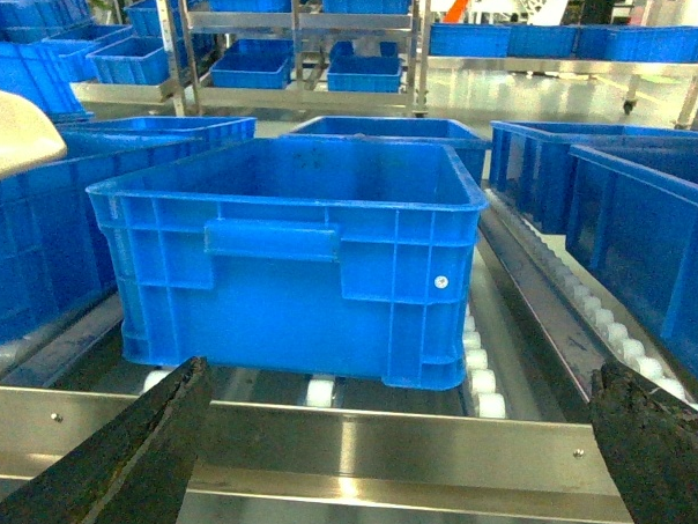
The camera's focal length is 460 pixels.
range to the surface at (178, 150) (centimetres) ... 71.6
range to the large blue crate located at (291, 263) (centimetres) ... 36.8
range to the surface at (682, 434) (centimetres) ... 7.5
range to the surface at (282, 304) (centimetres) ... 38.7
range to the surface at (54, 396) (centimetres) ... 36.2
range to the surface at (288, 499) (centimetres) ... 37.4
